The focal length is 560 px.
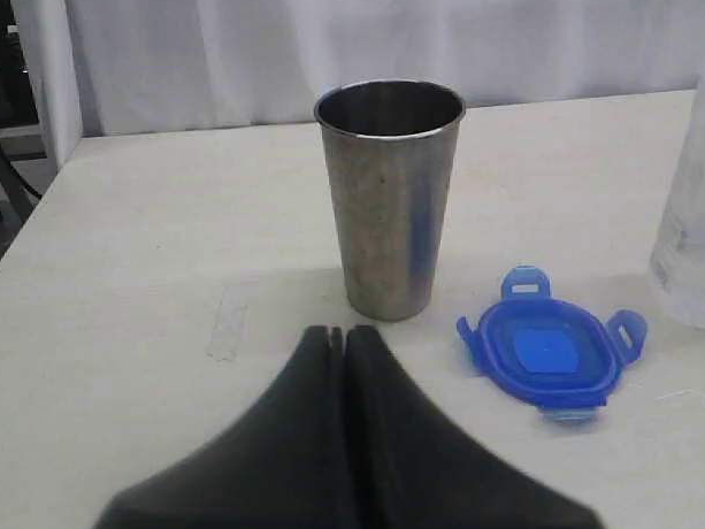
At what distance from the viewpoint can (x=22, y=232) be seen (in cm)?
49.9

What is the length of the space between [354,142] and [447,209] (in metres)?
0.217

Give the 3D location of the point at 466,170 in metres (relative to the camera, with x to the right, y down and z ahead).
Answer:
(0.112, -0.093, 0.557)

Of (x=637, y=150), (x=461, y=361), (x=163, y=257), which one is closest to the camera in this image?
(x=461, y=361)

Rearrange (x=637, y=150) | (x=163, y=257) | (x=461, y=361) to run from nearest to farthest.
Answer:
(x=461, y=361), (x=163, y=257), (x=637, y=150)

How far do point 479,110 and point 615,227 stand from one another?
0.873ft

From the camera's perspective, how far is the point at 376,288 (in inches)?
14.54

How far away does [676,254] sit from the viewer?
14.39 inches

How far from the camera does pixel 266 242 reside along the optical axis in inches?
18.57

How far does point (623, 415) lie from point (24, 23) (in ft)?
1.946

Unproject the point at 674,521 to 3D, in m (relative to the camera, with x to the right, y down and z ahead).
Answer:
(0.149, 0.119, 0.271)

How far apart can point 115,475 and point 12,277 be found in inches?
8.93

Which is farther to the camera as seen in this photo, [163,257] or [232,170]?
[232,170]

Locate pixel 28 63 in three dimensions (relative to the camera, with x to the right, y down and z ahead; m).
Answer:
(-0.319, -0.197, 0.553)

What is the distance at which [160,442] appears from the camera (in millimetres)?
317

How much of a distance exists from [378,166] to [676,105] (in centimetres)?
51.6

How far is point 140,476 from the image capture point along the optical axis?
30.2cm

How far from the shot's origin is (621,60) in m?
0.669

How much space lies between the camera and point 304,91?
2.127ft

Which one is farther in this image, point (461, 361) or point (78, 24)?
point (78, 24)

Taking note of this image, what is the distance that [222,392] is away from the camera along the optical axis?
0.343 m

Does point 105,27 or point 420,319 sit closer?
point 420,319

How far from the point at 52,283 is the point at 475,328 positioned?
1.047 feet
